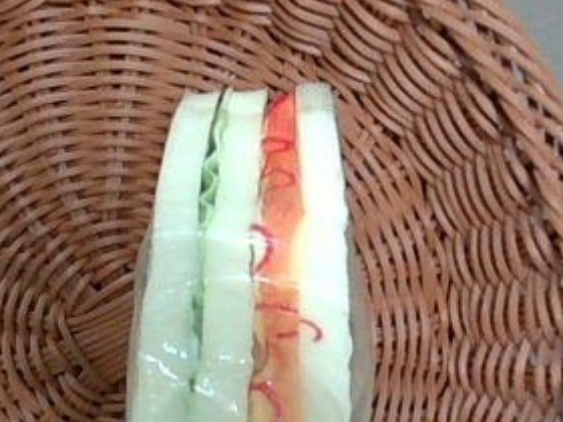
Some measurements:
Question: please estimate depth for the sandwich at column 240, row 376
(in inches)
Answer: roughly 6.4 in

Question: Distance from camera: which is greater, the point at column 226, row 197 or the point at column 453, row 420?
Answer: the point at column 453, row 420

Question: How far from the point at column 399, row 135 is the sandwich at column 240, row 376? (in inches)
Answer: roughly 5.0 in

